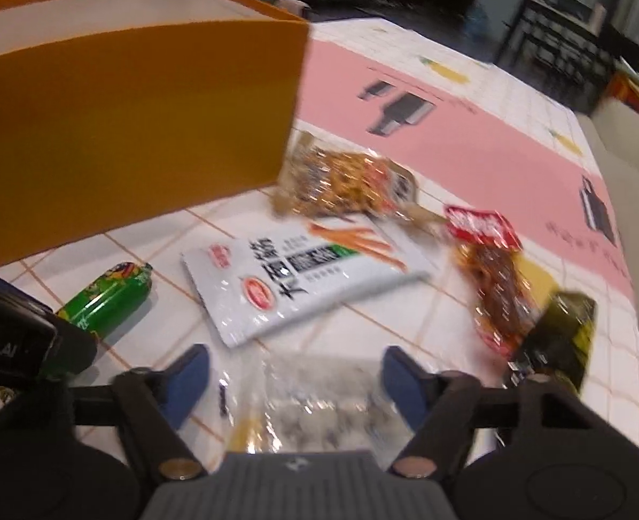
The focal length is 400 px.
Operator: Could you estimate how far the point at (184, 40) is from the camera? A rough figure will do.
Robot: 0.16 m
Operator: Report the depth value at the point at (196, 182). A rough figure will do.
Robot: 0.23 m
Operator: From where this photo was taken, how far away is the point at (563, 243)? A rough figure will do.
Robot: 0.32 m
